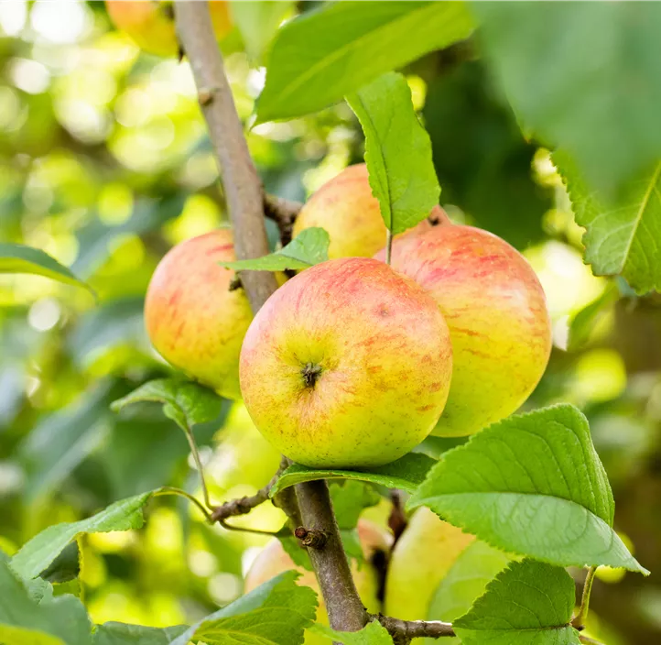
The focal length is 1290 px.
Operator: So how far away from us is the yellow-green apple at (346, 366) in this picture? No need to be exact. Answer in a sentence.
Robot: The yellow-green apple at (346, 366) appears at a camera distance of 0.44 metres.
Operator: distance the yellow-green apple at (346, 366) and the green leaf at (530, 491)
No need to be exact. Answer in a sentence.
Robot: The Euclidean distance from the yellow-green apple at (346, 366) to the green leaf at (530, 491) measures 0.08 metres.
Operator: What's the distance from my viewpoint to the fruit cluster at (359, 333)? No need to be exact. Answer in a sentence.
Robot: Seen from the camera, the fruit cluster at (359, 333) lies at a depth of 0.44 metres.
